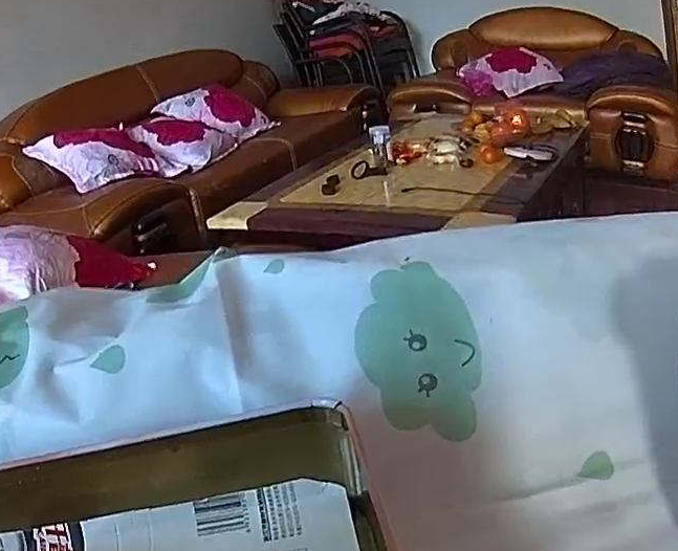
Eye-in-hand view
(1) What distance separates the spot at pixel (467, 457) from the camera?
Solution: about 0.21 metres
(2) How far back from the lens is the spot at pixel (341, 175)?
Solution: about 1.86 metres
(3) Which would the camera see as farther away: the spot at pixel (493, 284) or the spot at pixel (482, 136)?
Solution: the spot at pixel (482, 136)
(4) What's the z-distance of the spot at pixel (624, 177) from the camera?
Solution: about 2.93 metres
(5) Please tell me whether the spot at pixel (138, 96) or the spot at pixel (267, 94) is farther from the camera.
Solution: the spot at pixel (267, 94)
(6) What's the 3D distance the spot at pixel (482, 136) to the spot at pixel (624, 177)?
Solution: about 1.35 metres
